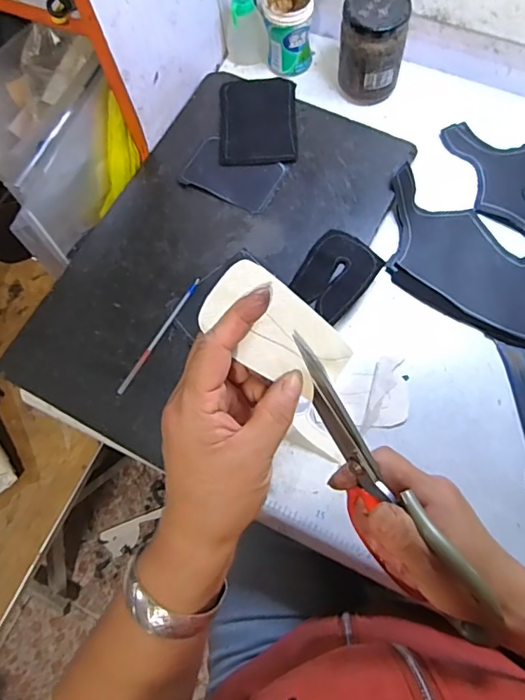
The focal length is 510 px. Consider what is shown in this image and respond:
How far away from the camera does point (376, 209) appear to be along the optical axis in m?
0.49

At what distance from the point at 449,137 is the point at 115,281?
382 mm

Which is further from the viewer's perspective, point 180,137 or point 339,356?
point 180,137

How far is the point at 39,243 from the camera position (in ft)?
1.64

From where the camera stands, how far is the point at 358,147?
51.2 cm

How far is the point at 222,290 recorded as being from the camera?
0.873ft

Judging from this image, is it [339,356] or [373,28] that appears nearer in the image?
[339,356]

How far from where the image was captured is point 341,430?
0.940 feet

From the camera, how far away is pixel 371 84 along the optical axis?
523 mm

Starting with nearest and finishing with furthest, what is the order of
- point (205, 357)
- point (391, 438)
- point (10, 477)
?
point (205, 357) < point (391, 438) < point (10, 477)

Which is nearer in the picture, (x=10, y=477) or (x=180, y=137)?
(x=180, y=137)

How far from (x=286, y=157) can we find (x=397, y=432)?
11.60 inches

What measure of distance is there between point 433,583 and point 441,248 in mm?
327

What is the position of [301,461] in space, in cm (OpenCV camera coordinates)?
(3.5, 9.8, 45.3)

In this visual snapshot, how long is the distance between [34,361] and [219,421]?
0.29 m

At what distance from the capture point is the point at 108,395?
46.1cm

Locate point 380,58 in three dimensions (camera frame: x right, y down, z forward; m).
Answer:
(0.118, -0.292, 0.491)

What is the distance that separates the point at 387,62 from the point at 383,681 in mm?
522

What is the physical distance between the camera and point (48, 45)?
1.635 ft

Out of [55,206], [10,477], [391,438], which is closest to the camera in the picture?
[391,438]

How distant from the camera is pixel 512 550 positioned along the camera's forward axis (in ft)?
1.37

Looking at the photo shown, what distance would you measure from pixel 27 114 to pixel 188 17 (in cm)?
19.9
